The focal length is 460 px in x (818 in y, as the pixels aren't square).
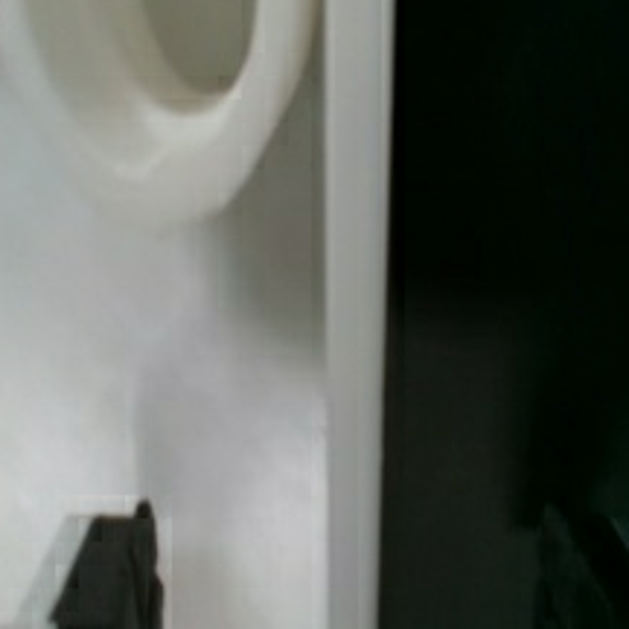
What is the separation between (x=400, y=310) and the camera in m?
0.082

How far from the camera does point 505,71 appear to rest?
2.84 inches

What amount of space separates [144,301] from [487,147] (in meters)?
0.062

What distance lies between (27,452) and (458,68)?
0.093 m

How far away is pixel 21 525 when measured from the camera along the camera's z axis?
0.328 feet

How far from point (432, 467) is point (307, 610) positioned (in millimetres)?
31

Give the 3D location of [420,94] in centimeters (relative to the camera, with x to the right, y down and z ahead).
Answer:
(1.7, -2.0, 7.4)

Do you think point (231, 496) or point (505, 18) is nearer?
point (505, 18)

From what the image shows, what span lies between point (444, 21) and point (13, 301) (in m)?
0.083

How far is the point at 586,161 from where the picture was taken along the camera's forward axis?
2.91 inches

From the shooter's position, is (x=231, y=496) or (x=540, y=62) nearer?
(x=540, y=62)

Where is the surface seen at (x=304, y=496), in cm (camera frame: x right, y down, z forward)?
(-0.2, 2.0, 9.1)

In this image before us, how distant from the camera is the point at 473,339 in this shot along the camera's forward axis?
0.271ft

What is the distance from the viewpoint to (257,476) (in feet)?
0.298

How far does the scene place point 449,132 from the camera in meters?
0.075

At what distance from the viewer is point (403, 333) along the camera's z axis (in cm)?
8.3

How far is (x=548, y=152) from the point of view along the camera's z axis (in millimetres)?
74

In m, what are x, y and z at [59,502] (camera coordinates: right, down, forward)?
(-0.053, 0.022, 0.097)

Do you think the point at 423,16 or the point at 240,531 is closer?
the point at 423,16

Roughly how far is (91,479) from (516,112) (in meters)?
0.089
